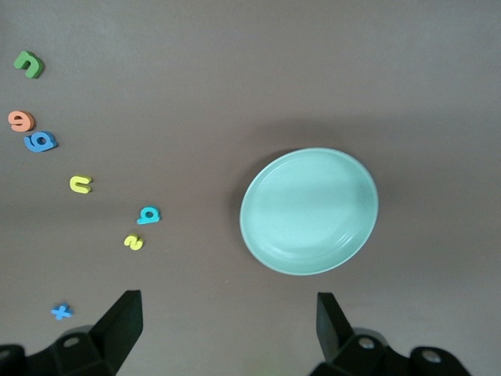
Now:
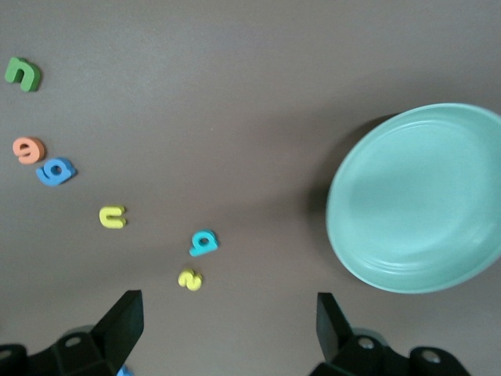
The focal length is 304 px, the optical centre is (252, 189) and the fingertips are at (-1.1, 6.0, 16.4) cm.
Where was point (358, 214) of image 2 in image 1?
[265, 214]
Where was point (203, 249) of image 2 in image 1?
[147, 220]
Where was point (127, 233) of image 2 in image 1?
[90, 198]
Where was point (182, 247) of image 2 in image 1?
[131, 216]
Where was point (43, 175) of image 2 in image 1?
[29, 143]
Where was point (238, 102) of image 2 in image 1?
[191, 118]
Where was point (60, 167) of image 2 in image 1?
[45, 139]
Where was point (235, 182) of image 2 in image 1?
[180, 175]
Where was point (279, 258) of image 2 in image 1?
[203, 235]
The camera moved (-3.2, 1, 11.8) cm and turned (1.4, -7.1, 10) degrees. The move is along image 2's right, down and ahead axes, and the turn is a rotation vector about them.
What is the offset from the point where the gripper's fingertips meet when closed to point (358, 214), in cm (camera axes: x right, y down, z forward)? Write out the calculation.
Same point in image 1: (265, 214)
Lens distortion: small
Without the rotation = (265, 214) rotated by (-1.4, 7.1, -10) degrees = (308, 216)
Shift in x = 308 - 358 = -50 px
Pixels from centre = 308 - 252 = 56 px
Depth = (focal length · move right - pixels from centre · move ahead) / shift = (304 · (-3.2) - 56 · 11.8) / (-50) = (-972.8 - 660.8) / (-50) = -1633.6 / (-50) = 32.7 cm
Right of the camera = (x - centre x) · depth / focal length = (358 - 252) · 32.7 / 304 = 11.4 cm
Down from the camera = (y - centre y) · depth / focal length = (214 - 189) · 32.7 / 304 = 2.7 cm
From the fingertips = (right, down, depth) - fingertips = (11.4, 2.7, 32.7) - (-1.1, 6.0, 16.4) = (12.5, -3.3, 16.3) cm
Is that point where the fingertips would close? no
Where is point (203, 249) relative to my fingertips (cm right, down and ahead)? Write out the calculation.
Same point in image 1: (147, 220)
Lens distortion: small
Without the rotation = (147, 220) rotated by (-1.4, 7.1, -10) degrees = (194, 240)
Shift in x = 194 - 203 = -9 px, too small to triangulate
Depth ≈ 33.1 cm
Right of the camera = (x - centre x) · depth / focal length = (203 - 252) · 33.1 / 304 = -5.3 cm
Down from the camera = (y - centre y) · depth / focal length = (249 - 189) · 33.1 / 304 = 6.5 cm
From the fingertips = (right, down, depth) - fingertips = (-5.3, 6.5, 33.1) - (-1.1, 6.0, 16.4) = (-4.2, 0.5, 16.7) cm
Is that point where the fingertips would close? no
